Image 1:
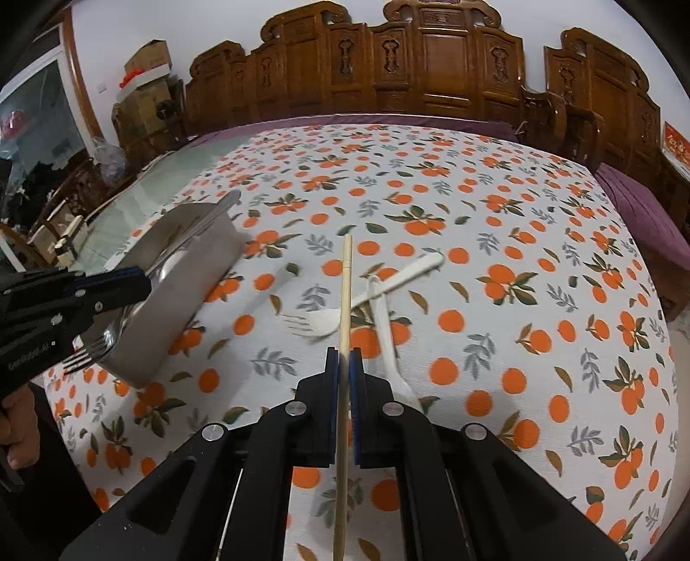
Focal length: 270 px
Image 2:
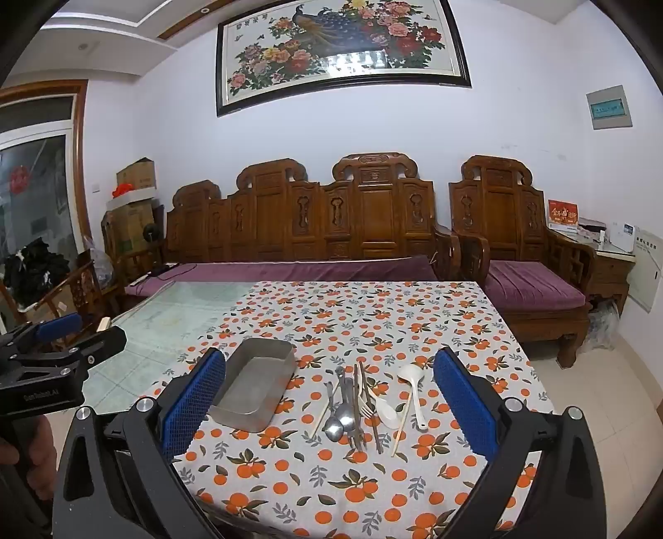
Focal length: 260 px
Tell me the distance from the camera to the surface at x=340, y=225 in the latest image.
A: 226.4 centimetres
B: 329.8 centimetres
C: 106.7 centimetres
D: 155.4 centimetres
D: 155.4 centimetres
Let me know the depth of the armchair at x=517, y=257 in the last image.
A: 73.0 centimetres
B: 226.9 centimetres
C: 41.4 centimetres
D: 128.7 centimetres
D: 128.7 centimetres
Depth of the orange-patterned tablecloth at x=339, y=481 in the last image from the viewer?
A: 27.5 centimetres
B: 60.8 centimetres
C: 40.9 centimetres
A: 27.5 centimetres
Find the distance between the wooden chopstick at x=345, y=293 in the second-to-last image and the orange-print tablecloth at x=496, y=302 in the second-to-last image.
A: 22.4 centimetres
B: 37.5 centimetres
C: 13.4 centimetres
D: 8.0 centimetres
C: 13.4 centimetres
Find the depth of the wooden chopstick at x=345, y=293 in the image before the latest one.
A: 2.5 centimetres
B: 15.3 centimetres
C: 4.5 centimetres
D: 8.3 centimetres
B: 15.3 centimetres
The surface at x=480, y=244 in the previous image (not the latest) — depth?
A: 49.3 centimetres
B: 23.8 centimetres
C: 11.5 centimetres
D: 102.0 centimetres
B: 23.8 centimetres
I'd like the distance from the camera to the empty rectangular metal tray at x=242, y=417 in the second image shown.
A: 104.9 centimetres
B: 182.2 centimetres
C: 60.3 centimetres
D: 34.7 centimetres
D: 34.7 centimetres
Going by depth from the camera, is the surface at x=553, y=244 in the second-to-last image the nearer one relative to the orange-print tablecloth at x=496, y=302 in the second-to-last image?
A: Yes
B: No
B: No
